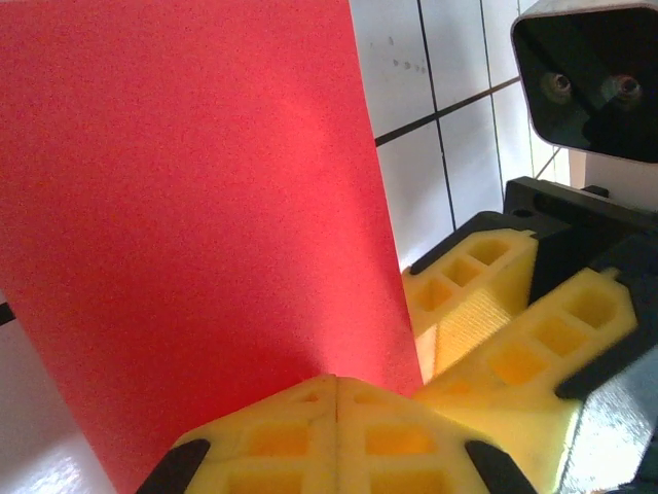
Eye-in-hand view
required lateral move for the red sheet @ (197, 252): left
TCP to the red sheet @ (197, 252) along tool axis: 1.9 cm
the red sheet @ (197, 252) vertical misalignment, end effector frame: up by 2.8 cm
